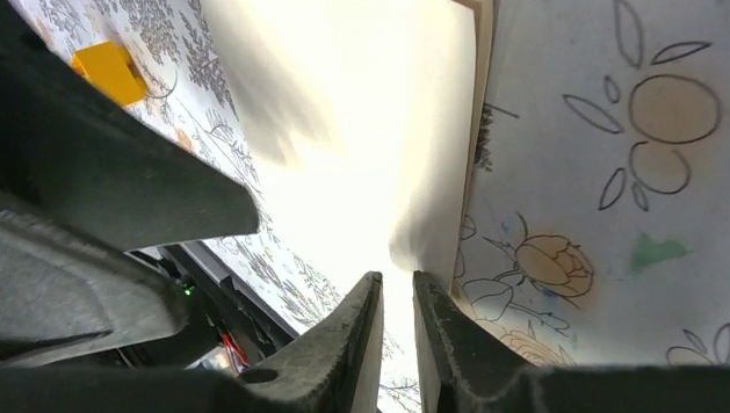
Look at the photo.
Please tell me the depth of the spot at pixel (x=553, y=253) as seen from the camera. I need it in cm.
10.3 centimeters
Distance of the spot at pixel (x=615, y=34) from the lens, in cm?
7.2 centimeters
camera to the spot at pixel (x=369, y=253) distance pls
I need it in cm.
16.8 centimeters
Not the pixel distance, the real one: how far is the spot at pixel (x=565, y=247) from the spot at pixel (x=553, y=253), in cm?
0.4 centimeters
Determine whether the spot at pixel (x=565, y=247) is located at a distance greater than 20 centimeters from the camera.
no
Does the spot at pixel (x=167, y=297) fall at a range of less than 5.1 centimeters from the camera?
no
